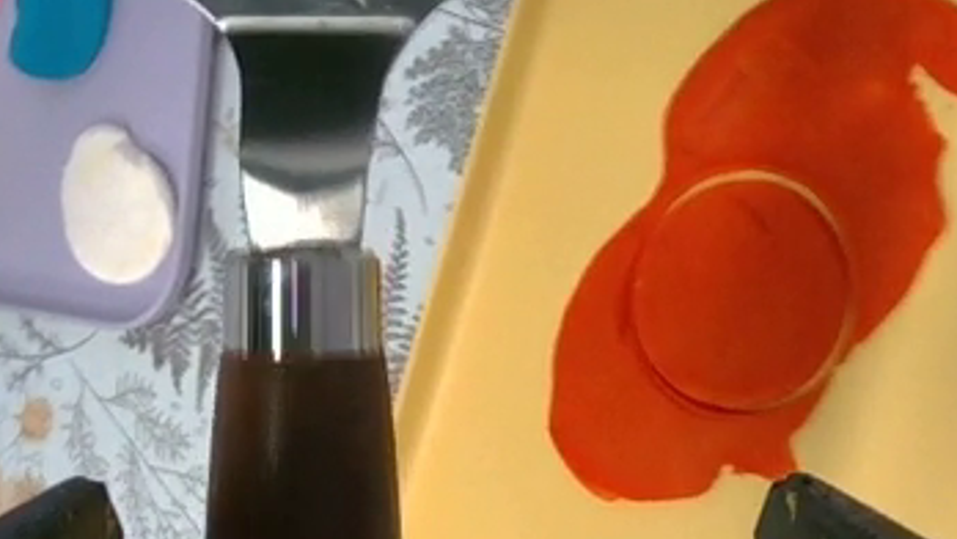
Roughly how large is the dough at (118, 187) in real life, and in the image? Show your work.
Real size ≈ 6.2 cm
Edge pixels: (118, 127), (118, 284)
Size in pixels = 284 − 127 = 157 px
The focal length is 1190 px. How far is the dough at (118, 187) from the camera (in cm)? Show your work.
Depth = focal length × real size ÷ size in pixels = 1190 × 6.2 ÷ 157 = 47.0 cm
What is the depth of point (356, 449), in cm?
13.1
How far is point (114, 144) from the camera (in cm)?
47.3
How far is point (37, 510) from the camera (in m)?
0.127
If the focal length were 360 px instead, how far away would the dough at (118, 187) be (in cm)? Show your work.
Depth = focal length × real size ÷ size in pixels = 360 × 6.2 ÷ 157 = 14.2 cm
